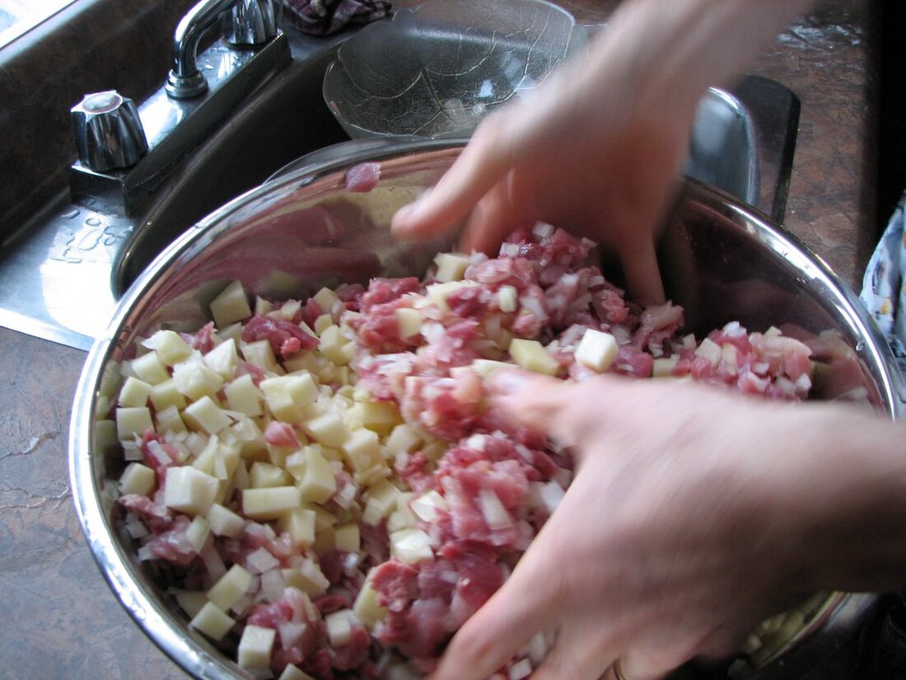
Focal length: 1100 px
Input: Width across the faucet handle knob at <108, 132>, please. Report lengths in centimeters. Digits only.
Output: 4.8
Input: Distance of the faucet handle knob at <108, 132> from the lens? Report lengths in centimeters. Digits only.
Output: 65.3
